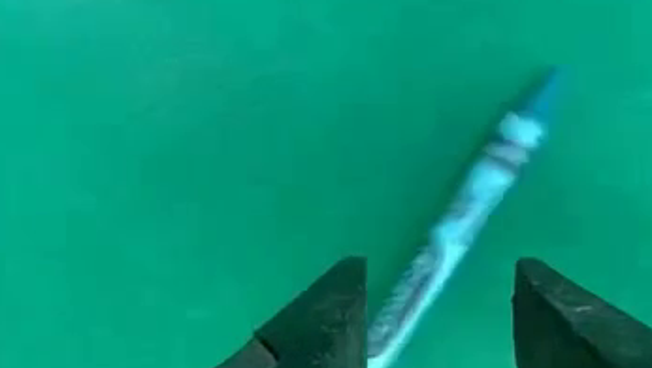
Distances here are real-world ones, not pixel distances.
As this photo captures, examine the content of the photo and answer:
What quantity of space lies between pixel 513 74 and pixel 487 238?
0.04 m

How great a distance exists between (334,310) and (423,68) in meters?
0.07

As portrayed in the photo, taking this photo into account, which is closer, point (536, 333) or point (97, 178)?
point (536, 333)

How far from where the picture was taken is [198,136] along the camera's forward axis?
0.14 meters

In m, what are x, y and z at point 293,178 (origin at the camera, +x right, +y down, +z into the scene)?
(-0.007, -0.001, 0.137)

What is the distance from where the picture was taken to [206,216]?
14.1cm

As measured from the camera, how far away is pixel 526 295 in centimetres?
9.2

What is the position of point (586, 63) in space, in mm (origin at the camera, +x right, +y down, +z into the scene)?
(55, -26, 125)

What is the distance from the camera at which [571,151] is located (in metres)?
0.13

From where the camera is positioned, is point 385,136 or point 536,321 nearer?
point 536,321

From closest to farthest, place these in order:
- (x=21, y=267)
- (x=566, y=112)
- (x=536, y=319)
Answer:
(x=536, y=319)
(x=566, y=112)
(x=21, y=267)

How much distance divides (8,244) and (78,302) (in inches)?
0.82

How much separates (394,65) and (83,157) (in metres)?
0.07

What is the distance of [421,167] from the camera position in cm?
13.2

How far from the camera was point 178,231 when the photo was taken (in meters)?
0.14

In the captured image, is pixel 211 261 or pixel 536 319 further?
pixel 211 261

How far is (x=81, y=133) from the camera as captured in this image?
0.470ft

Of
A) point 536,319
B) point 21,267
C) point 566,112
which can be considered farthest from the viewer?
point 21,267

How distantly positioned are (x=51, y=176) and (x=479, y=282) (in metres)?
0.10

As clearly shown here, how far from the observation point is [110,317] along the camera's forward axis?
0.15 m

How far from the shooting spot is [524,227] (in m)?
0.13

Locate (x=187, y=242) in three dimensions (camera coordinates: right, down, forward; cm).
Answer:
(-3.1, 1.3, 14.2)
